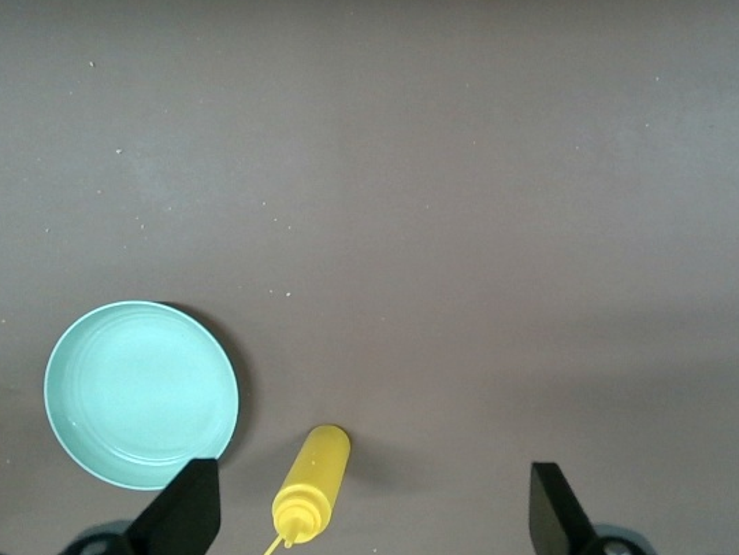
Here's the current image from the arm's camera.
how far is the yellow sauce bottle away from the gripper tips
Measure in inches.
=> 11.5 inches.
